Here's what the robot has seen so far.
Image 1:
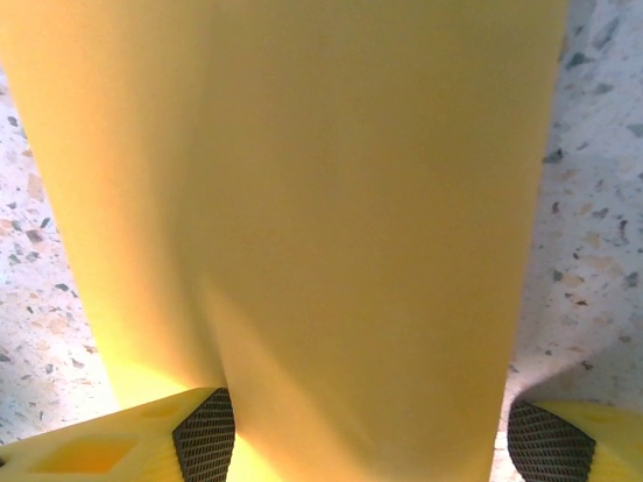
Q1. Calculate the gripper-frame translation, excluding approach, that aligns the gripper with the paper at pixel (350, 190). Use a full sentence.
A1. The planar move that aligns the end effector with the paper at pixel (350, 190) is 0.5 cm left and 4.8 cm up.

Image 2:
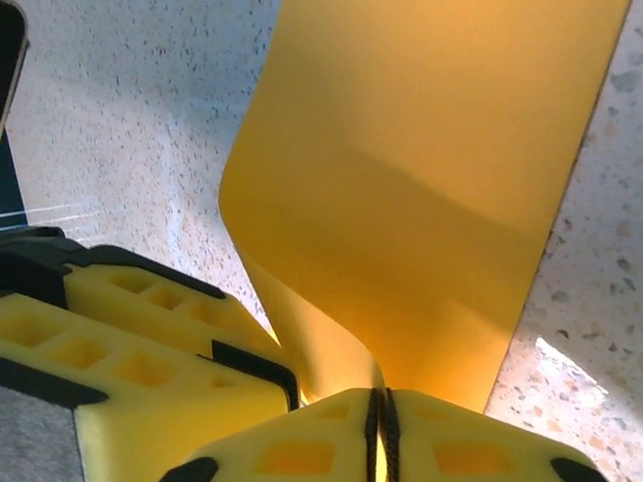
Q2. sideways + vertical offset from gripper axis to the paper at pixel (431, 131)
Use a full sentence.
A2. To line the gripper up with the paper at pixel (431, 131), it should move 1.2 cm right and 4.8 cm up.

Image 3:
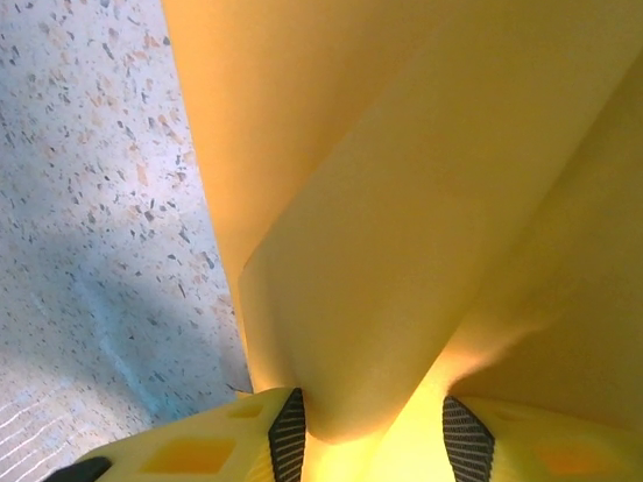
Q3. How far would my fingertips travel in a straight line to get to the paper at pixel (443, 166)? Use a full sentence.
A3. The straight-line distance between the gripper tips and the paper at pixel (443, 166) is 5.3 cm.

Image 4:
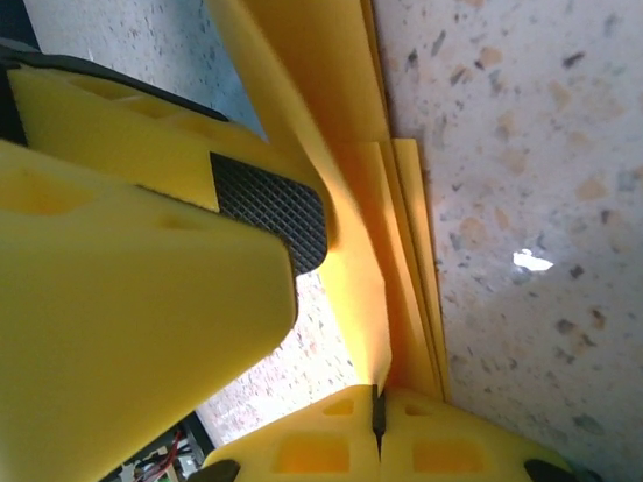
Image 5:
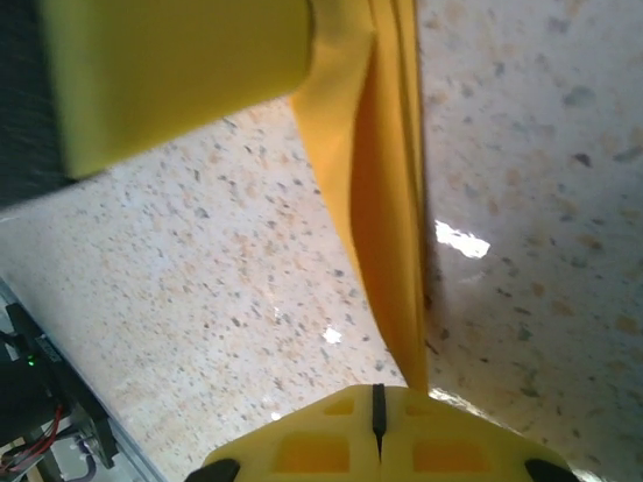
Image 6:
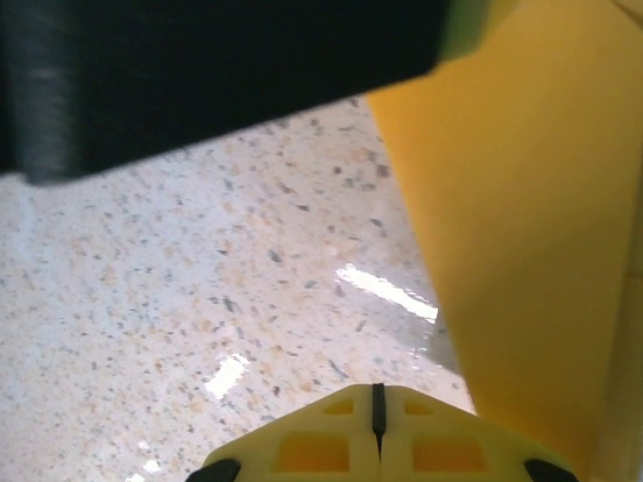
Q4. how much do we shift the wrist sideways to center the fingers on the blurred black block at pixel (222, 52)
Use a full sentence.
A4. The left/right gap between the gripper fingers and the blurred black block at pixel (222, 52) measures 1.2 cm left.

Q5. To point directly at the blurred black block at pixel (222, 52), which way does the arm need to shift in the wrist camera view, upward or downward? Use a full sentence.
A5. Aiming the end effector at the blurred black block at pixel (222, 52) requires, in the camera image, a move up.

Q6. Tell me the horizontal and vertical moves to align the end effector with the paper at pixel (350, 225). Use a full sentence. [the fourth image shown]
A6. To center the paper at pixel (350, 225) on the tool axis, the gripper moves 0.5 cm left and 3.9 cm up.

